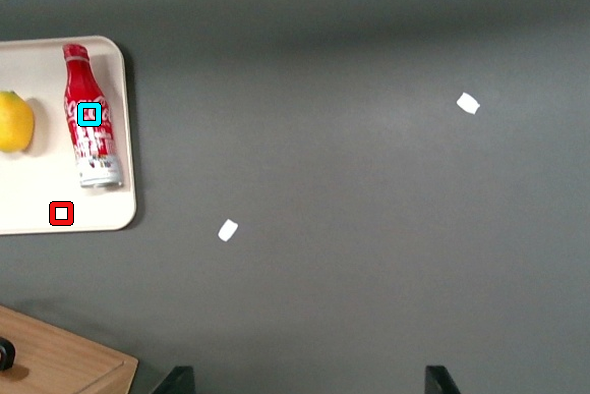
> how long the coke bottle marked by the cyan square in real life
18.9cm
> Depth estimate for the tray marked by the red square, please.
56.6cm
